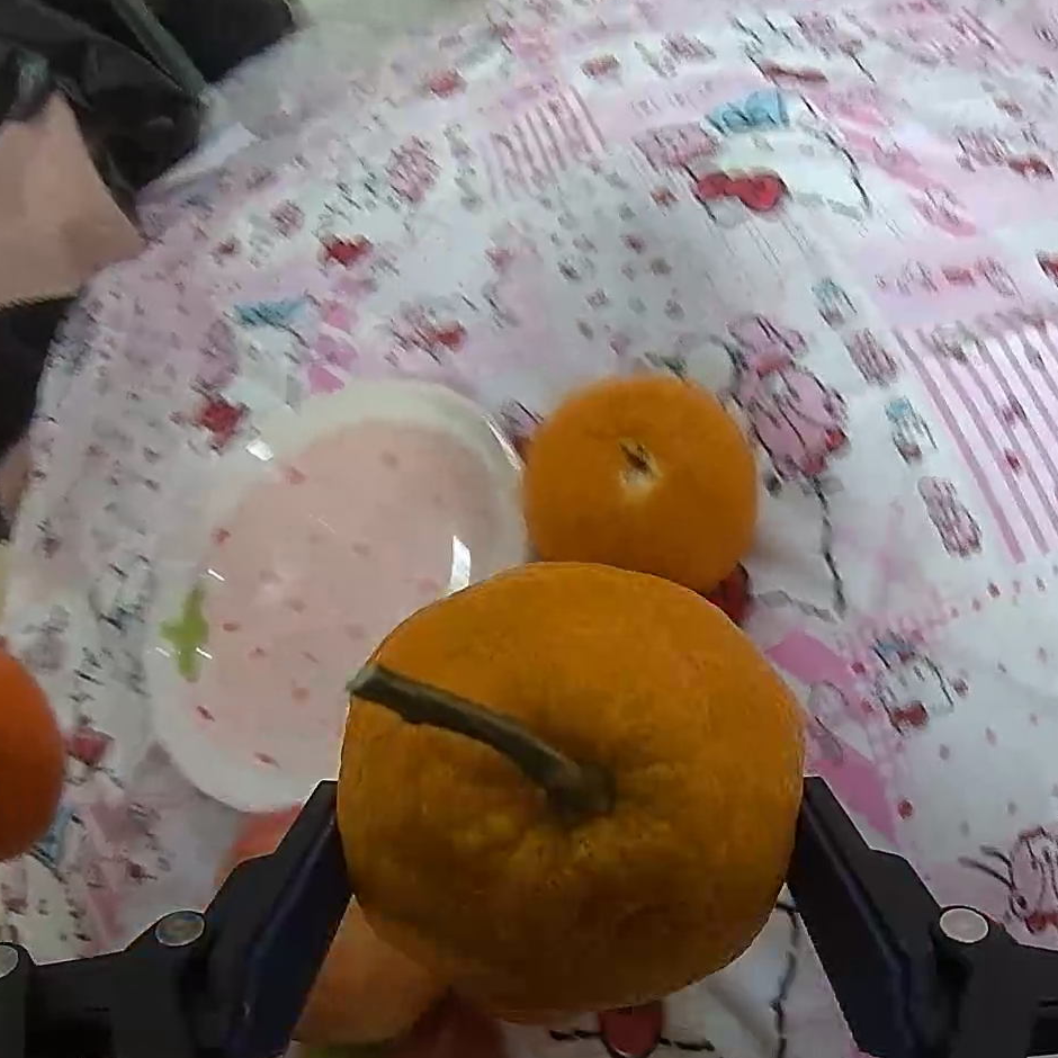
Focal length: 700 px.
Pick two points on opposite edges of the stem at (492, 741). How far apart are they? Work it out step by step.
Actual size: about 3.8 cm
Opposite edges: (364, 667), (610, 809)
Apparent size = sqrt((610 - 364)^2 + (809 - 667)^2) = 284 px
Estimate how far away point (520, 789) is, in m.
0.085
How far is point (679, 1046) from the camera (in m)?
0.176
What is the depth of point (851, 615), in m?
0.216
